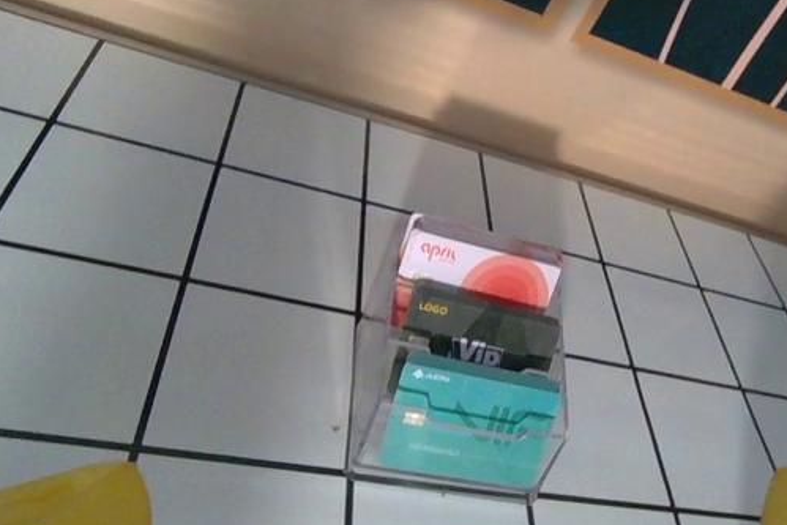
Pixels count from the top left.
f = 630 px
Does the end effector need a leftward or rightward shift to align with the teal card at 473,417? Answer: right
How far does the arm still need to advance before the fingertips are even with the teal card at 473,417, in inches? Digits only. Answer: 7.0
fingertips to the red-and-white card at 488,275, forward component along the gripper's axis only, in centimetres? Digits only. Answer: 23.4
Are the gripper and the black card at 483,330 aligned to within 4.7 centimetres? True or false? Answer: false
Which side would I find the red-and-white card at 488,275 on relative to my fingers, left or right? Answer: right
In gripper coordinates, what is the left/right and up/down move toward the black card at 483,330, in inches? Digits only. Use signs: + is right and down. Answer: 0.7, 4.1
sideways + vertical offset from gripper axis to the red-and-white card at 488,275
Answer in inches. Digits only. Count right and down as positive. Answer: 0.8, 3.2
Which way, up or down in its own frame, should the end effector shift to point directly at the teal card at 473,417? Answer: down
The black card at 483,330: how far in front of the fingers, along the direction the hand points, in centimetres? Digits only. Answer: 21.5
